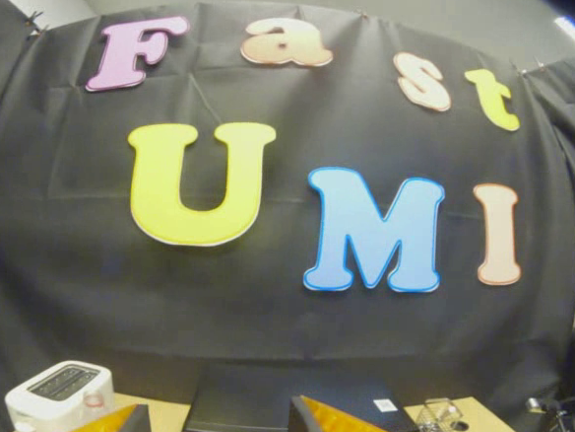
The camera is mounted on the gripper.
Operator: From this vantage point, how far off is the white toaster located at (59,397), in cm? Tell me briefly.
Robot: 32 centimeters from the camera.
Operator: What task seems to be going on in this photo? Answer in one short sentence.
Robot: No clear task is under way, as the gripper isn't visibly holding anything.
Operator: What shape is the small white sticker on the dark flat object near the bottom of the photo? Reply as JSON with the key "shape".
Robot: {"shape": "rectangular"}
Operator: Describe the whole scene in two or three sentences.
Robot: A wrinkled black cloth hangs as a backdrop, with large colourful letters on it spelling "Fast UMI". Below it is a light wooden surface with a white appliance at the left, a dark flat object in the middle and a small wire-like metal item at the right. Two orange-topped gripper fingers poke in at the bottom edge.
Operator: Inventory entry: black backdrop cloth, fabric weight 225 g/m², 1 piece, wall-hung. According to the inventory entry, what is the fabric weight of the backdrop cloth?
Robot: 225 g/m²
